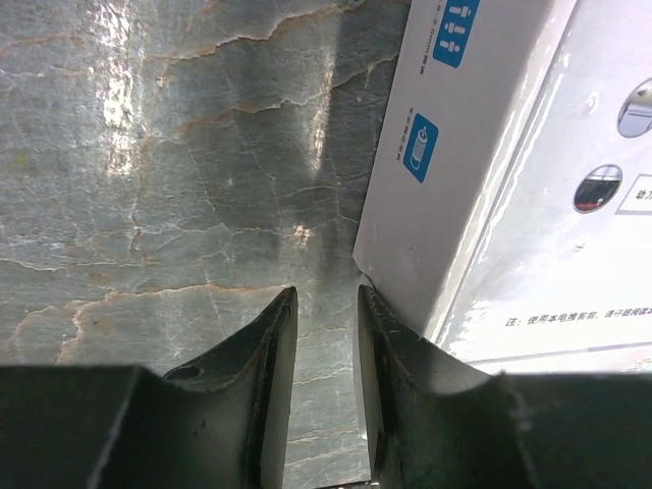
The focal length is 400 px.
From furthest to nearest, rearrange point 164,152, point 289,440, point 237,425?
1. point 289,440
2. point 164,152
3. point 237,425

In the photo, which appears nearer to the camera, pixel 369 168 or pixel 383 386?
pixel 383 386

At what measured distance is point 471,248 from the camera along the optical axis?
9.6 centimetres

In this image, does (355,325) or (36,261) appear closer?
(36,261)

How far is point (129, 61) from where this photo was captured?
0.358 ft

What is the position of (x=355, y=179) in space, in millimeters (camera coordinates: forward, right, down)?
(148, 9, -24)

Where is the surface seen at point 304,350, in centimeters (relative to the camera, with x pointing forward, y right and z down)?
(19.4, -1.3, 5.1)

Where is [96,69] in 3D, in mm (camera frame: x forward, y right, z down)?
(108, -65, -48)

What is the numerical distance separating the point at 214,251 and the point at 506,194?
10.4 cm

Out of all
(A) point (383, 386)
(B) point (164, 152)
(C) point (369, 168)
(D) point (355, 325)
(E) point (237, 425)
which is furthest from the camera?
(D) point (355, 325)

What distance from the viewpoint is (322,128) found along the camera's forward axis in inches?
5.28

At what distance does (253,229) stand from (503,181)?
92 millimetres

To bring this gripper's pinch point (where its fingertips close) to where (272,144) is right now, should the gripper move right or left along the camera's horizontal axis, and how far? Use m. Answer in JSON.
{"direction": "left", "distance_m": 0.018}

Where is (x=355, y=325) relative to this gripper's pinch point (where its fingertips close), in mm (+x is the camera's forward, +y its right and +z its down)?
(44, 13, 20)

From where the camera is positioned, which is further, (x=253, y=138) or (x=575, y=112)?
(x=253, y=138)

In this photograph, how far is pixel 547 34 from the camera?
0.232 ft

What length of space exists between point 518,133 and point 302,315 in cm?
12.4

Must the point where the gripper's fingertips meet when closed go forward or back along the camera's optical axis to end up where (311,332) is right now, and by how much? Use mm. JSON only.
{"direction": "forward", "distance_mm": 39}

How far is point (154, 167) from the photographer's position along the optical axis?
127 mm

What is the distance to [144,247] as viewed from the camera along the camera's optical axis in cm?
14.2

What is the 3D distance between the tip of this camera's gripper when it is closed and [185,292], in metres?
0.057

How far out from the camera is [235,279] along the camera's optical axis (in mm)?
160

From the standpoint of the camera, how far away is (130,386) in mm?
33

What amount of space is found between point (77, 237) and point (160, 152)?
4.2 centimetres

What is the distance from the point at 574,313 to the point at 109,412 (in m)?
0.133

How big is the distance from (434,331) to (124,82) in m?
0.112

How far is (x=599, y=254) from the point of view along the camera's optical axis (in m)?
0.112
